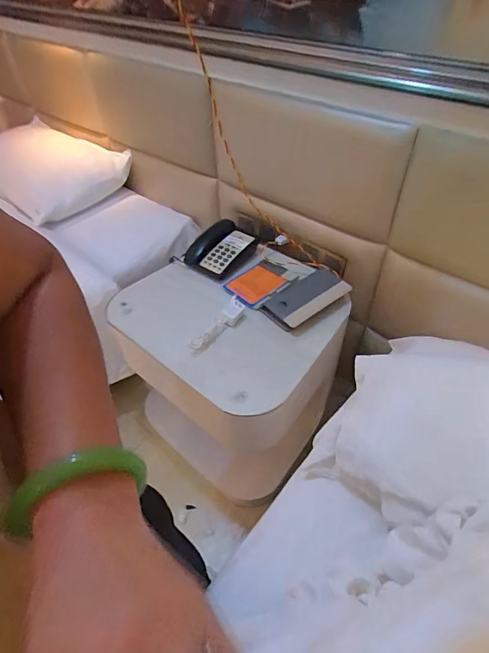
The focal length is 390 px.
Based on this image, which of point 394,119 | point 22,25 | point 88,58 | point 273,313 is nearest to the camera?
point 394,119

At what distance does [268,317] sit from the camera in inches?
41.56

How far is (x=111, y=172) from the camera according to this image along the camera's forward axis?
1.651m

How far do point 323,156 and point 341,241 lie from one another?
0.290m

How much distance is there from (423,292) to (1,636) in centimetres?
111.5

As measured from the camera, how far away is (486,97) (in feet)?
2.337

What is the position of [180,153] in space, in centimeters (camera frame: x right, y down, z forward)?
(-23.4, -62.7, 143.2)

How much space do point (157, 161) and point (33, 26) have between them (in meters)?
0.695

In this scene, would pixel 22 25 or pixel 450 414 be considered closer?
pixel 450 414

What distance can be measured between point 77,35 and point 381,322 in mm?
1432

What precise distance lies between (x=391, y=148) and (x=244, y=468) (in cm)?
111.2

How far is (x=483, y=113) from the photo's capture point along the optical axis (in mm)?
752

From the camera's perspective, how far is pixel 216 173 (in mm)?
1338

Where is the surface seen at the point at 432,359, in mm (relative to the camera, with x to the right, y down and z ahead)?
(367, 64, 767)

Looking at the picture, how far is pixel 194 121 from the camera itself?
127.9 cm

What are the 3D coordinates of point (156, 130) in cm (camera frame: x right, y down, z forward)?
(-32.5, -72.1, 145.3)

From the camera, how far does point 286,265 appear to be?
3.959 ft

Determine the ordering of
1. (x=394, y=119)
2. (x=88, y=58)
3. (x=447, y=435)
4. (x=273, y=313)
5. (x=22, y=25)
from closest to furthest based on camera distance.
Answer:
(x=447, y=435) → (x=394, y=119) → (x=273, y=313) → (x=88, y=58) → (x=22, y=25)

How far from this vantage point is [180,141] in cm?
139.8

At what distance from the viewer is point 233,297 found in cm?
110.2

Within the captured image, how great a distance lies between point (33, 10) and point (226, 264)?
4.101 feet

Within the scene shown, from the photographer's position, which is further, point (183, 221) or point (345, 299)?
point (183, 221)

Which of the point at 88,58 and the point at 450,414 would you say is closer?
the point at 450,414
